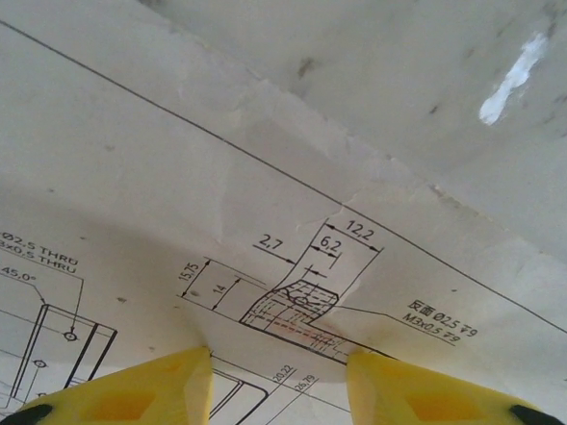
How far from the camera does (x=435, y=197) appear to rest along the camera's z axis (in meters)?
0.066

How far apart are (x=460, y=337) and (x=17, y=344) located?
4.21 inches

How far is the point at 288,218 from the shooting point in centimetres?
7.0

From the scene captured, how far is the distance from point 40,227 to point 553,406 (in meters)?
0.129

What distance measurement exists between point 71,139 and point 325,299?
57 millimetres

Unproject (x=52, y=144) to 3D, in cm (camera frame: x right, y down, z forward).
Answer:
(-3.9, -1.2, 6.4)

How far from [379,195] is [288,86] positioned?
0.080 feet

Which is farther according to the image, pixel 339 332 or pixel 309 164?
pixel 339 332

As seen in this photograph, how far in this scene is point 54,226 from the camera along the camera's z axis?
0.073 meters

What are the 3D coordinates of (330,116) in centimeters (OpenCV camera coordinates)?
(0.7, -1.5, 5.9)

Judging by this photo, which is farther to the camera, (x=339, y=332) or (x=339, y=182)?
(x=339, y=332)

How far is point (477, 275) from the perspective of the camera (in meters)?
0.074

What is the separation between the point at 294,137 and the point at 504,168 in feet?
0.117

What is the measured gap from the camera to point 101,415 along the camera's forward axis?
0.068 meters

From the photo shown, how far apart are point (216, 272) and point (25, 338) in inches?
2.16

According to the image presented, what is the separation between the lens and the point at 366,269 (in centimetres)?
7.5

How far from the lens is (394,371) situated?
7.7 centimetres

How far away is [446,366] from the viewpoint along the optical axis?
0.296 ft

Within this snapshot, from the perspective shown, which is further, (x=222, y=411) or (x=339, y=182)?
(x=222, y=411)

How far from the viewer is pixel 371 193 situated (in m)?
0.066

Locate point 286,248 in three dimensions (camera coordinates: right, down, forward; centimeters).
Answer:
(0.1, 0.7, 7.3)
